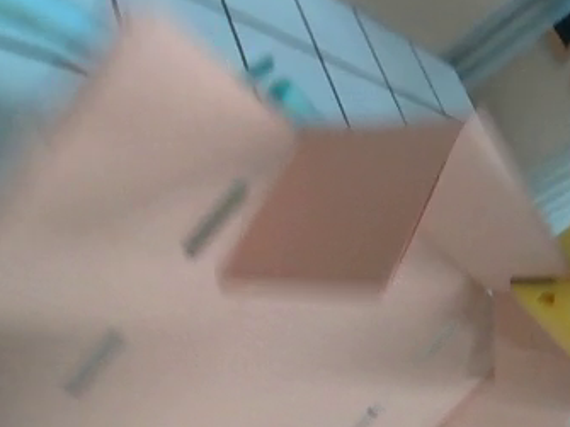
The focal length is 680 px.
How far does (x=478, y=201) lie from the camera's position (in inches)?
6.18

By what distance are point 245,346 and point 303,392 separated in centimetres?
4.8

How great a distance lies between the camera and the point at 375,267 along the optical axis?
0.395 feet

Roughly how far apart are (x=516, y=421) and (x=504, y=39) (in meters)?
0.630

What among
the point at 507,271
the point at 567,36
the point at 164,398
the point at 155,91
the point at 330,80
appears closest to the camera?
the point at 155,91

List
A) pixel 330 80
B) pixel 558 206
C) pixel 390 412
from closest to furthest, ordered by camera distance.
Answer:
pixel 390 412 < pixel 558 206 < pixel 330 80

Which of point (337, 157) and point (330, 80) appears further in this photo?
point (330, 80)

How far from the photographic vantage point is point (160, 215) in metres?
0.135

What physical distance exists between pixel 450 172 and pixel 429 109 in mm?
551

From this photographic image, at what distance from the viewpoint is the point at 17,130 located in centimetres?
28.7

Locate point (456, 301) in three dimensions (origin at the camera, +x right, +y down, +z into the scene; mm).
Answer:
(62, 32, 240)

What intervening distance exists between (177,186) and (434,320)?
0.141 meters

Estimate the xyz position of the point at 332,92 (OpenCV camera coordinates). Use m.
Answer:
(0.037, -0.093, 0.528)

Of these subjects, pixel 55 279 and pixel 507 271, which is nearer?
pixel 55 279

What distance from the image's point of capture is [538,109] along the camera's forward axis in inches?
30.92

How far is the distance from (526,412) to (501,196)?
15.2 cm

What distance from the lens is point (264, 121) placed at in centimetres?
13.3

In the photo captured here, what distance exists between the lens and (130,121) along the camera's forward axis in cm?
11.6

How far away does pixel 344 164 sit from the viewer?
13.2 centimetres

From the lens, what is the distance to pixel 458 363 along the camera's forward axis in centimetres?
26.7

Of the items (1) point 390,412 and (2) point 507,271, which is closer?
(2) point 507,271

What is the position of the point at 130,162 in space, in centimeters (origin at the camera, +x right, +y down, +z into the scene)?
(-2.8, -0.9, 12.2)

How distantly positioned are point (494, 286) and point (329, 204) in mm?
127
